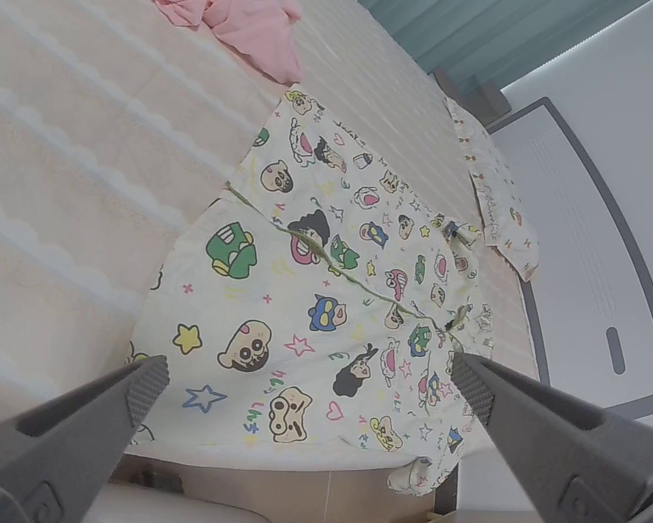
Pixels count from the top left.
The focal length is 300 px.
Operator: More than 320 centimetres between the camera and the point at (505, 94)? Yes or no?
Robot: no
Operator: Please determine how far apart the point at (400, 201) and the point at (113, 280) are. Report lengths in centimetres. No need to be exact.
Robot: 45
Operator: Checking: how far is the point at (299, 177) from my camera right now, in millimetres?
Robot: 345
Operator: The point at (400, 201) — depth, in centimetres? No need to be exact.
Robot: 51
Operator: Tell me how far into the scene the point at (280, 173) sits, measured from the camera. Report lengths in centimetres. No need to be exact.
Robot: 33
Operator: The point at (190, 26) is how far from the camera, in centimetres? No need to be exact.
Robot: 29
